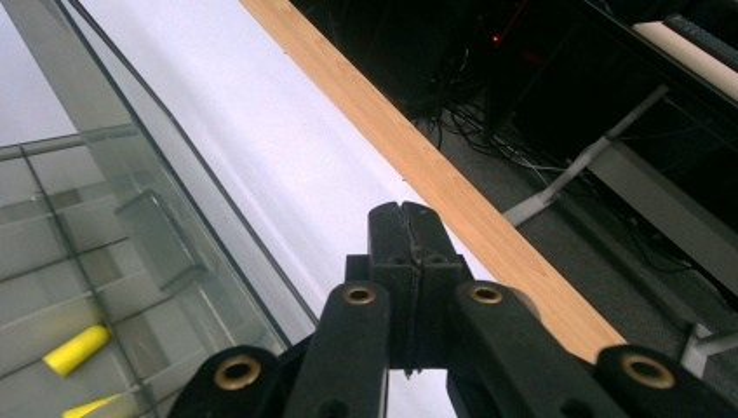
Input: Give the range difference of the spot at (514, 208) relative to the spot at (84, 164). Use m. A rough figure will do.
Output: 1.3 m
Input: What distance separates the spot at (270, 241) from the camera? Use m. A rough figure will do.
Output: 0.3 m
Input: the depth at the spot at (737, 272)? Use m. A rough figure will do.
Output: 1.3 m
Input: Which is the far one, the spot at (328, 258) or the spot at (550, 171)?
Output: the spot at (550, 171)
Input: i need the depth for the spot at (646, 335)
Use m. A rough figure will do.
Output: 1.4 m
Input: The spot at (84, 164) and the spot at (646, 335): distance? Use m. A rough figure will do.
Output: 1.7 m
